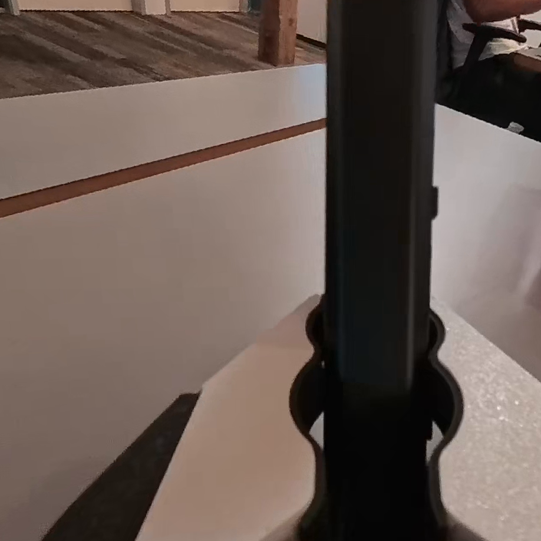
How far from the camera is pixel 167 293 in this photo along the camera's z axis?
0.925 ft

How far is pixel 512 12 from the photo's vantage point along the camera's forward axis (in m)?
1.728

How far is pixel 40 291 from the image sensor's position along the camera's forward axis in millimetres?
277

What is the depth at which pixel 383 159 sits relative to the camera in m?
0.101

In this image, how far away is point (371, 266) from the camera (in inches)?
3.96

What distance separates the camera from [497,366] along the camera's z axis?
0.092m

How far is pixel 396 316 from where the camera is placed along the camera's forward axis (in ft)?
0.325

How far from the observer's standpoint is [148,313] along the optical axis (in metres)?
0.266

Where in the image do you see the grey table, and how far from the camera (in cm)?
[24, 363], 23.3 cm

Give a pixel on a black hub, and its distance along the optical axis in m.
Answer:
(379, 179), 0.101 m
